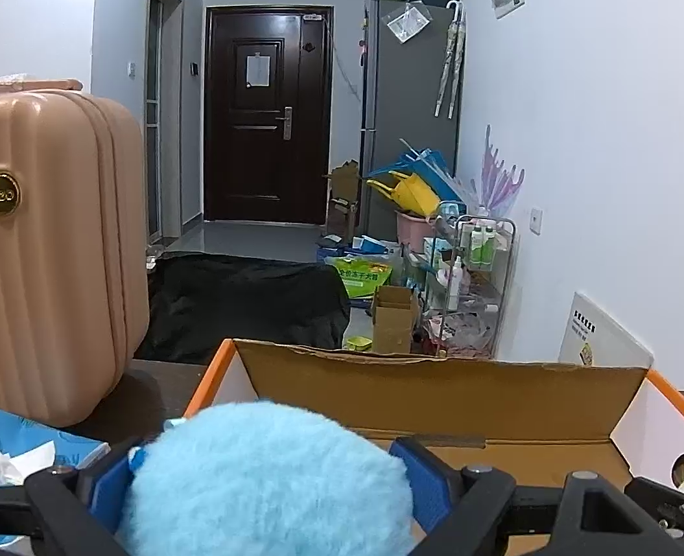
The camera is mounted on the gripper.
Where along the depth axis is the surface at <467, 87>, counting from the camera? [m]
2.533 m
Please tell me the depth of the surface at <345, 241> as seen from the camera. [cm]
315.2 cm
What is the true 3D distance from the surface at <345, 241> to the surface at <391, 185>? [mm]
596 mm
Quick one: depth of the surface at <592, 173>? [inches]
49.7 in
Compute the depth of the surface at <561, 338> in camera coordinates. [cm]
140.9 cm
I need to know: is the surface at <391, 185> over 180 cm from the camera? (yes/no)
Yes
